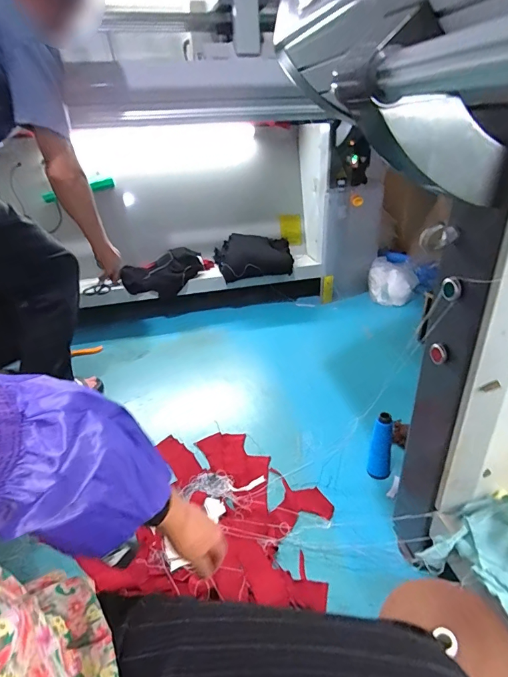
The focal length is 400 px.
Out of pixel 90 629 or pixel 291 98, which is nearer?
pixel 90 629

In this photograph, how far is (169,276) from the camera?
1.751m

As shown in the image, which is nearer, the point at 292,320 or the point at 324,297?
the point at 292,320

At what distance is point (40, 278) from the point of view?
3.772 ft

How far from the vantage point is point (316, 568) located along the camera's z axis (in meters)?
0.797

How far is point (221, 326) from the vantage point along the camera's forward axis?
1.777 meters

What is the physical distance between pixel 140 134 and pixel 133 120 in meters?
0.288

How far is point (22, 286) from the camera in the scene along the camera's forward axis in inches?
45.80

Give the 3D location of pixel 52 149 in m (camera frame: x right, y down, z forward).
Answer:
(-0.455, -0.426, 0.901)

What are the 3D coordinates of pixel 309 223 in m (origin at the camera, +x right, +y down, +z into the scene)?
(0.285, -0.592, 2.052)

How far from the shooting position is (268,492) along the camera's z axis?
0.947 meters

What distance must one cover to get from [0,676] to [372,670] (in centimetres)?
23.5

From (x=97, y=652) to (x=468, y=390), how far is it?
1.695ft

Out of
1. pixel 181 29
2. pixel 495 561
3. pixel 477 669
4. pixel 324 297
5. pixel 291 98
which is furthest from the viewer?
pixel 324 297

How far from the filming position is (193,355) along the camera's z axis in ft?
5.273

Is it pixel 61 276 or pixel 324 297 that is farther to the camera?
pixel 324 297

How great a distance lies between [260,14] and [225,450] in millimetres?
1594

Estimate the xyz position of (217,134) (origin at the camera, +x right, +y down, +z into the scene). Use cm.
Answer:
(-16.4, -90.5, 177.6)

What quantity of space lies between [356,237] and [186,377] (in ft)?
3.662

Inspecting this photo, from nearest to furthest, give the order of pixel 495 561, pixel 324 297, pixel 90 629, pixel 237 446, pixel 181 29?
pixel 90 629
pixel 495 561
pixel 237 446
pixel 181 29
pixel 324 297

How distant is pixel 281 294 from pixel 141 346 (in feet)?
2.466

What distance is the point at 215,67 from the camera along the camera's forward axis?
4.815 feet

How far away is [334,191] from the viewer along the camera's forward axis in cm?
180.5
